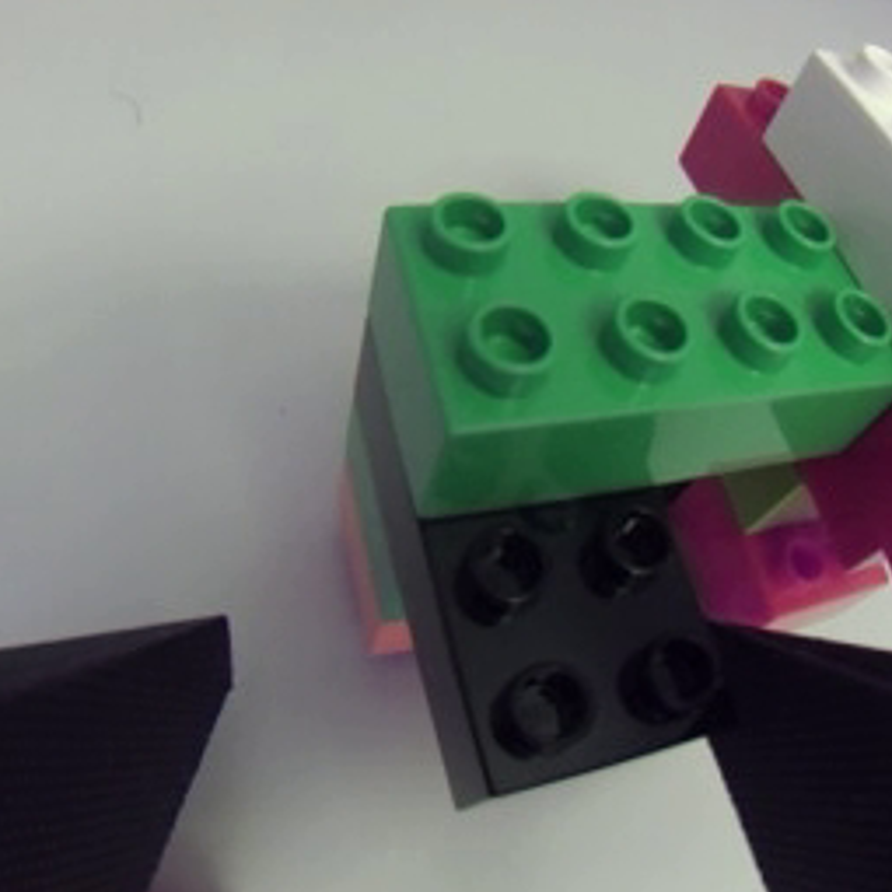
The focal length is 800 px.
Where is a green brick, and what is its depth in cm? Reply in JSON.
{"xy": [627, 348], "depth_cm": 7.9}
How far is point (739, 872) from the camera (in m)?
0.136
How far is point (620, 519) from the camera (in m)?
0.093
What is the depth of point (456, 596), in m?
0.087
